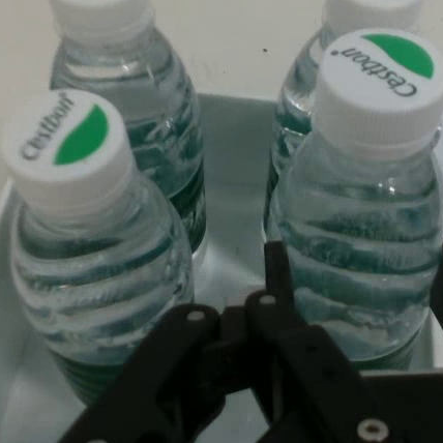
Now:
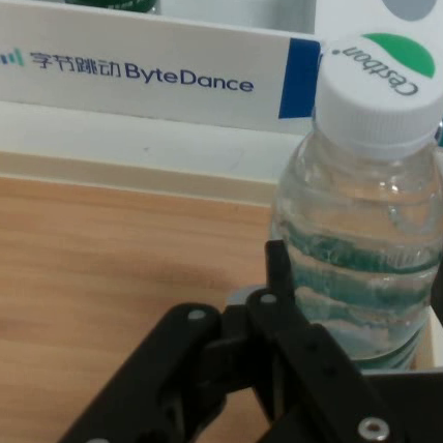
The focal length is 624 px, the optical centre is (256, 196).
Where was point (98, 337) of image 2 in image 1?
out of view
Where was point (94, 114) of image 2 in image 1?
out of view
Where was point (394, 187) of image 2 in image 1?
moved
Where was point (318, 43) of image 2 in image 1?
out of view
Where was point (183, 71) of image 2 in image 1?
out of view
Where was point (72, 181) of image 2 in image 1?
out of view
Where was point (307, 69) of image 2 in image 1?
out of view
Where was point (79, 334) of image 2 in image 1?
out of view
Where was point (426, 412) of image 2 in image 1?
on the gripper
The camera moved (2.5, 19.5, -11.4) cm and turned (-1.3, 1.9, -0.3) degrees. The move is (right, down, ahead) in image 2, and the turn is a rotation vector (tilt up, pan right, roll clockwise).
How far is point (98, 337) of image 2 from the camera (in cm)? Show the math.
In image 1: out of view, so can't triangulate
Estimated depth ≈ 31.1 cm
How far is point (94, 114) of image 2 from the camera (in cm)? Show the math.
In image 1: out of view, so can't triangulate
Estimated depth ≈ 39.4 cm
